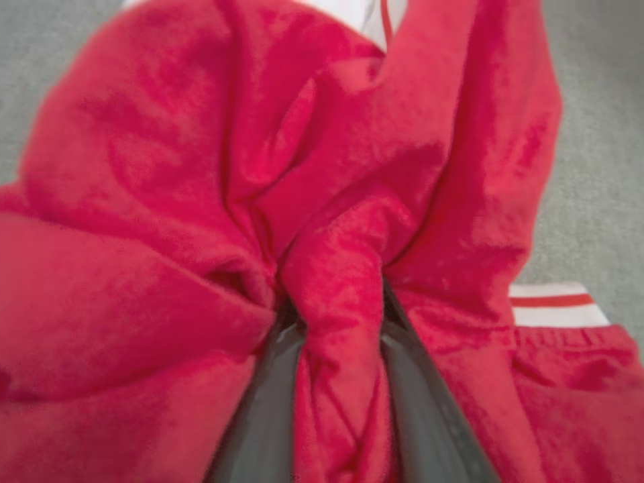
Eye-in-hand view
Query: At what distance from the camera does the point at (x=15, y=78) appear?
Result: Around 12.1cm
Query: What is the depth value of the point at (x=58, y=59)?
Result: Around 12.3cm
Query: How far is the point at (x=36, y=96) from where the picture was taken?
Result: Around 11.8cm
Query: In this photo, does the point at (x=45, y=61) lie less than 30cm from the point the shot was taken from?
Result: Yes
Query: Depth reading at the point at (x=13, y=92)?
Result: Around 11.9cm
